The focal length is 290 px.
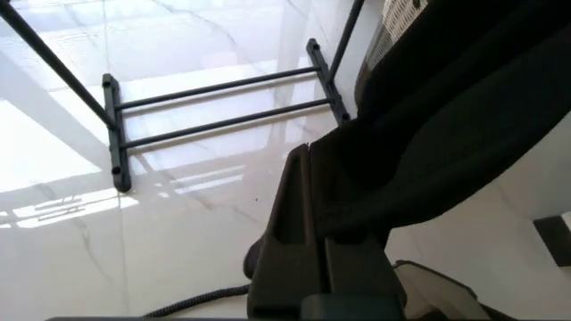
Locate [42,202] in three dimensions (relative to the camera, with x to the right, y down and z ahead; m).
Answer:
(-0.647, 0.111, 0.776)

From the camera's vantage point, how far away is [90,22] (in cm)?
100.9

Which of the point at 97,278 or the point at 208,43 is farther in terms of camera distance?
the point at 208,43

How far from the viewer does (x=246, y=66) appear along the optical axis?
3.314 feet

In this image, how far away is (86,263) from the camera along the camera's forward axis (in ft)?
2.415

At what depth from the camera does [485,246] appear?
0.865m

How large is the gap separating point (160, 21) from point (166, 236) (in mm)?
766

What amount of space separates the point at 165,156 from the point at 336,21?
2.742 ft

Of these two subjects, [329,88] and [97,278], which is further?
[329,88]

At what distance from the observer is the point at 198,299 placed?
727 mm

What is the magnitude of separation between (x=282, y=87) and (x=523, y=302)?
950mm

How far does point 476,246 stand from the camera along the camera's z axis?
86.2cm

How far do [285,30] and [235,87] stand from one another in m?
0.325

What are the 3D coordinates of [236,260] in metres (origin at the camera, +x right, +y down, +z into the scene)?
(-0.123, 0.263, 0.769)

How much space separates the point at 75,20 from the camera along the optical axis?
100.4 cm

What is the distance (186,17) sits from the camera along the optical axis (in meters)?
1.068

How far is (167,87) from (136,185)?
33.4cm

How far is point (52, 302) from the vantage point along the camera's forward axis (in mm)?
698

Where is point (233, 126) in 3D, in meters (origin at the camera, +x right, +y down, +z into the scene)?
(-0.158, -0.111, 0.921)

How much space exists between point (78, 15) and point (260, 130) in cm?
77.1
